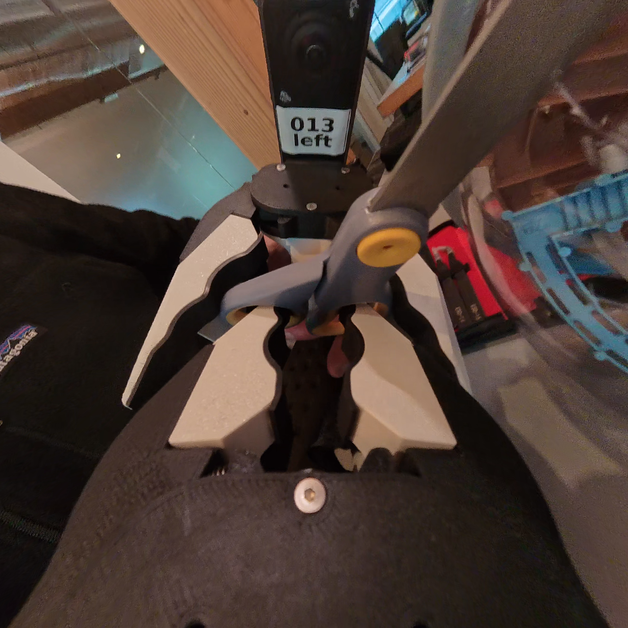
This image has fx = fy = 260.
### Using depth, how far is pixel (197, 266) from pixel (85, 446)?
roughly 17.7 cm

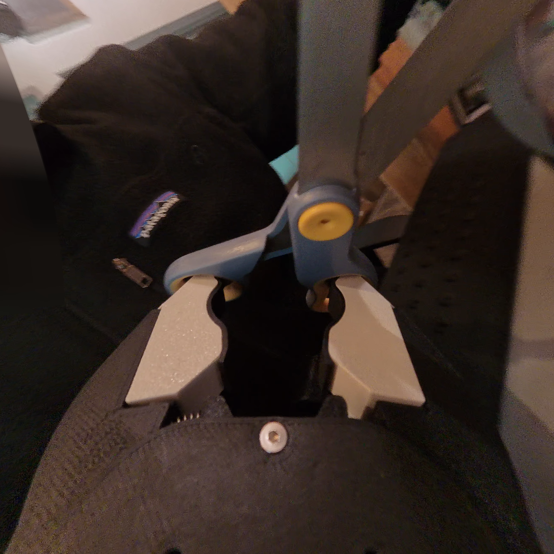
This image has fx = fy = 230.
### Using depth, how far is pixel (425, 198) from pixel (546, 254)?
roughly 14.5 cm

